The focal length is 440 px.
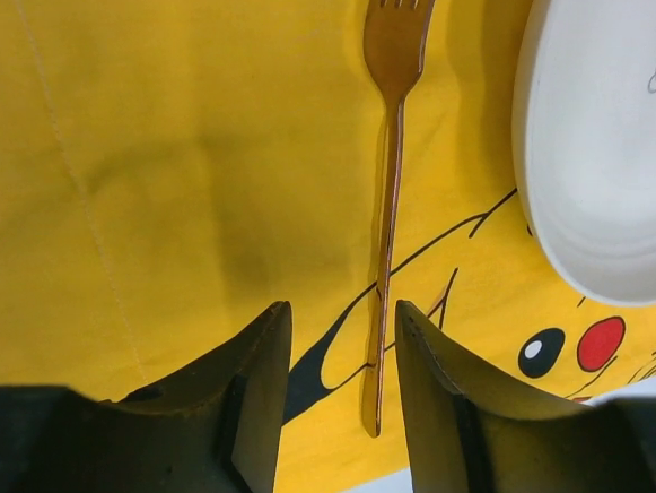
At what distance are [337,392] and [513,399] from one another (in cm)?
13.2

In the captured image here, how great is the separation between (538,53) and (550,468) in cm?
11.2

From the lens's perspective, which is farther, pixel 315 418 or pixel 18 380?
pixel 315 418

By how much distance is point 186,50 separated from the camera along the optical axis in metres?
0.117

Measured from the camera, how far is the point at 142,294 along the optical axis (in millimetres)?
143

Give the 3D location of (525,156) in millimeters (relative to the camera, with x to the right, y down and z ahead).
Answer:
(60, -27, 133)

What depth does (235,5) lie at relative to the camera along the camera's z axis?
11.6 centimetres

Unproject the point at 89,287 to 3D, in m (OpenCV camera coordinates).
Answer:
(-0.073, 0.013, 0.136)

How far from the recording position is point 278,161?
13.7cm

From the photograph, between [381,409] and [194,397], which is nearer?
[194,397]

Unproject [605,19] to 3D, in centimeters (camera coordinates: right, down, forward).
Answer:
(9.3, -7.6, 14.6)

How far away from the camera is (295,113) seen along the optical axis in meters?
0.133

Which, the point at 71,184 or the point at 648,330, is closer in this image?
the point at 71,184

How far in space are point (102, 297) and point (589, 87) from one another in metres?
0.182

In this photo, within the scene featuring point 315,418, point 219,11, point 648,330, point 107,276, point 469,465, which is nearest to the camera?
point 469,465

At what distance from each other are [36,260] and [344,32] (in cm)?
11.0

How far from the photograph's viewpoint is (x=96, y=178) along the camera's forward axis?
0.405ft

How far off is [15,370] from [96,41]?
10.4 cm

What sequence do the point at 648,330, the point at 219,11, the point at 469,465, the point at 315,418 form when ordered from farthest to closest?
the point at 648,330, the point at 315,418, the point at 219,11, the point at 469,465

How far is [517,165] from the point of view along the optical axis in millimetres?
143

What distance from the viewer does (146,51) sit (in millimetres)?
114

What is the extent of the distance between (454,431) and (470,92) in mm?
116

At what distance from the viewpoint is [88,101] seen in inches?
4.53
